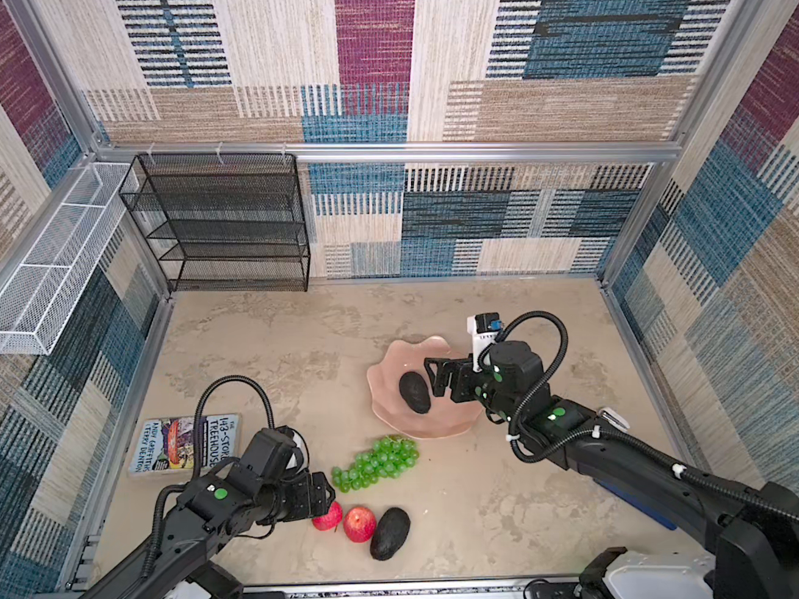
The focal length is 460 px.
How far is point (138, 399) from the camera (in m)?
1.042
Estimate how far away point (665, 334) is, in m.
1.047
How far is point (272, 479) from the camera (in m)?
0.645
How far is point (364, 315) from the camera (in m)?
1.161
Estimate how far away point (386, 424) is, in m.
0.906
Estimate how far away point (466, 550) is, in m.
0.818
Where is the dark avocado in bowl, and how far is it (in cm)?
(413, 388), 94.8 cm
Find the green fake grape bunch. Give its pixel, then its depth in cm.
(388, 457), 86.3 cm
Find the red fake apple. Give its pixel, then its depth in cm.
(360, 523), 79.5 cm
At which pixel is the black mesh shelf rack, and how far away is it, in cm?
(210, 226), 113.8 cm
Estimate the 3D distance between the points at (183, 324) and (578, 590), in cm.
99.8
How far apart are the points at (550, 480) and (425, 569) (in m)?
0.295
